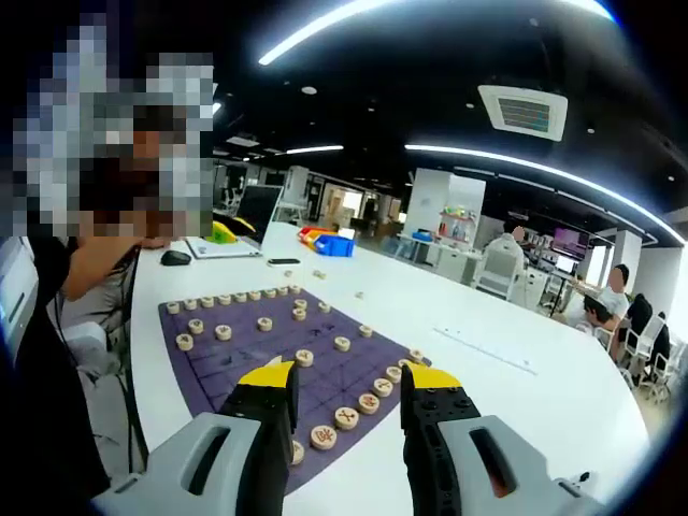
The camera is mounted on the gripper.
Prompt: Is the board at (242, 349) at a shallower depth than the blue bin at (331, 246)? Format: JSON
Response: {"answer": true}

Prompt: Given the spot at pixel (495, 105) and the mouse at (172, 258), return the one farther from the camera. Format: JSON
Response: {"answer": "spot at pixel (495, 105)"}

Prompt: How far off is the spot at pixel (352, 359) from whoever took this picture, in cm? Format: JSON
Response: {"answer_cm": 34.2}

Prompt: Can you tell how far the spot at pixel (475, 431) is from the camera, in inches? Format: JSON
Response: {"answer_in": 1.8}

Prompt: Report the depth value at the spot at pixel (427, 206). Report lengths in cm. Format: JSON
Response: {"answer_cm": 511.8}

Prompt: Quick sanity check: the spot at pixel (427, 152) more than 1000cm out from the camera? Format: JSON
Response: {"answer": false}

